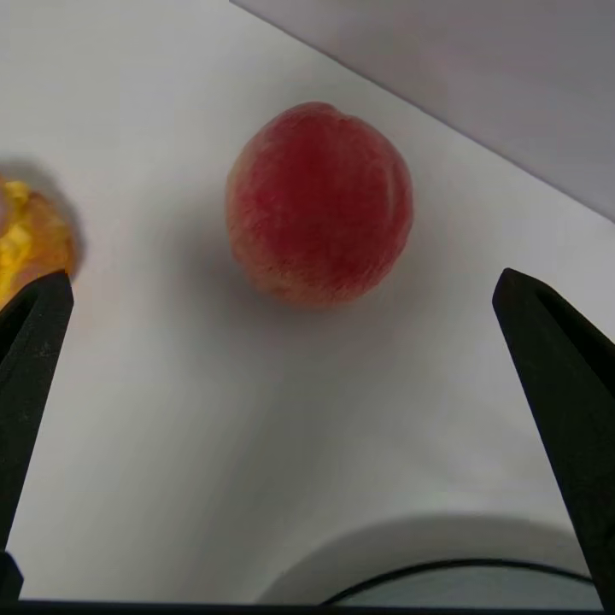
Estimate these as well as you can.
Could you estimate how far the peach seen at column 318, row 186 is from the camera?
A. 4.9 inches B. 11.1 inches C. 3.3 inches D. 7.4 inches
D
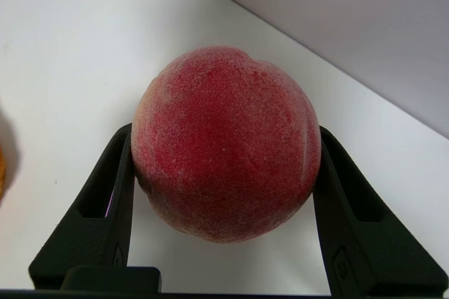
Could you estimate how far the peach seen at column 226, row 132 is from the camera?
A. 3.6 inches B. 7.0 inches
A
